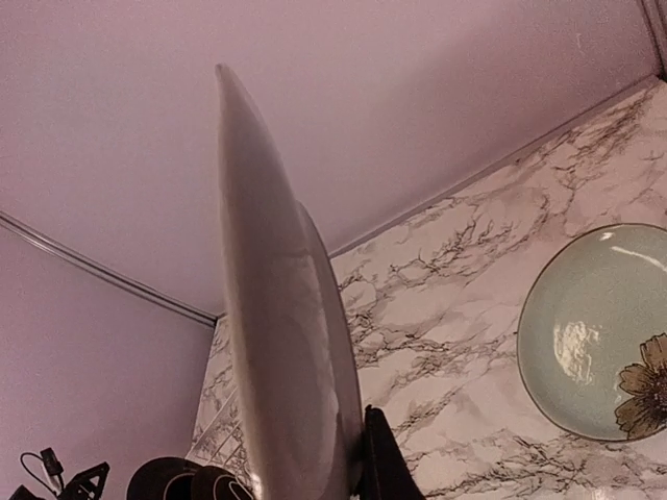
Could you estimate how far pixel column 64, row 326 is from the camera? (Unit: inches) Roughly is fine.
I'd estimate 30 inches.
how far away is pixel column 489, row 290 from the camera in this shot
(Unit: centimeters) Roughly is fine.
Depth: 38 centimeters.
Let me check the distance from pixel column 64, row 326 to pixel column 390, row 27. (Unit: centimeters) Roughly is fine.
Looks like 97 centimeters.
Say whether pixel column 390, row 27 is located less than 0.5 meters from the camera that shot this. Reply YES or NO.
YES.
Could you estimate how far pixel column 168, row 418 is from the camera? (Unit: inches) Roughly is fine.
Close to 34 inches.
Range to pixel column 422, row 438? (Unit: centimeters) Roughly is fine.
36 centimeters, roughly.
